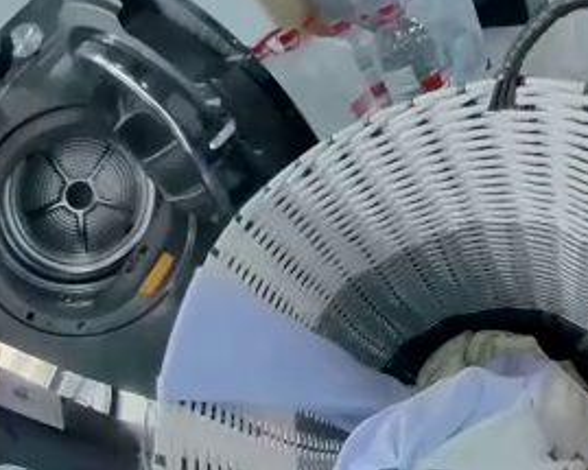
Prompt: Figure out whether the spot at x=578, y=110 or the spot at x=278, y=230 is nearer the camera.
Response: The spot at x=578, y=110.

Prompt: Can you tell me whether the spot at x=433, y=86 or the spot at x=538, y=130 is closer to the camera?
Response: Should be the spot at x=538, y=130.

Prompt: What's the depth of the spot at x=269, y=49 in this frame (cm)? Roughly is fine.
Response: It's 105 centimetres away.

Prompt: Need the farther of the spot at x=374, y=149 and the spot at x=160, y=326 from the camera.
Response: The spot at x=160, y=326, it's more distant.

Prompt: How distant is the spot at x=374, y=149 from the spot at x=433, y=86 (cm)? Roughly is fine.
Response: Best guess: 103 centimetres.

